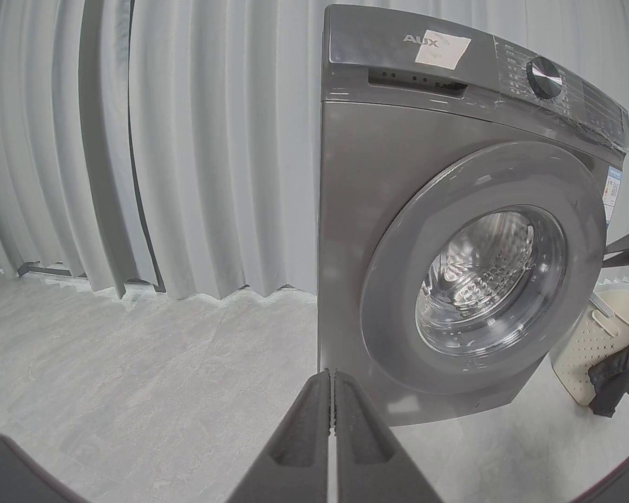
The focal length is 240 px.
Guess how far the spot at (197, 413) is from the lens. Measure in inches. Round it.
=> Approx. 23 in
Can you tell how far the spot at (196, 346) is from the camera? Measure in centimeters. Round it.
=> Approx. 81 cm
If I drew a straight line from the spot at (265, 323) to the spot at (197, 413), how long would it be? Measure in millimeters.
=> Approx. 426 mm
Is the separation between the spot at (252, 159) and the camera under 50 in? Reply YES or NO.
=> YES
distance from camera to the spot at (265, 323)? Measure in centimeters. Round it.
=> Approx. 94 cm
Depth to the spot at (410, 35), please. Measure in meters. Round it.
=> Approx. 0.20 m
